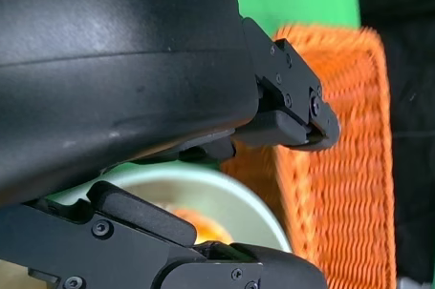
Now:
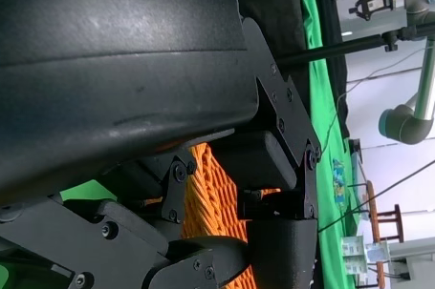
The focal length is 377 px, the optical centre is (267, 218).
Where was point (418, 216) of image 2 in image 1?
out of view
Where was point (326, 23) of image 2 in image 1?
out of view
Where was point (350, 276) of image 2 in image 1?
out of view
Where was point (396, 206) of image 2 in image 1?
out of view
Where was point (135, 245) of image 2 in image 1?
on the gripper
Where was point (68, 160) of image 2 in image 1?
on the gripper
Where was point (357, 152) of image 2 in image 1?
out of view
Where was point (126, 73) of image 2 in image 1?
on the gripper
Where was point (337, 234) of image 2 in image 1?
out of view
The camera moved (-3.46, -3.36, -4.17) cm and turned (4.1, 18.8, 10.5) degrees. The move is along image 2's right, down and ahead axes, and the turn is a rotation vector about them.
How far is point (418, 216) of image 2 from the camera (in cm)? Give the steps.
In image 1: out of view, so can't triangulate
Depth by eye: about 203.8 cm
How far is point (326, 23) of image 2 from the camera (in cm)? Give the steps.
In image 1: out of view, so can't triangulate
Depth by eye: about 105.5 cm
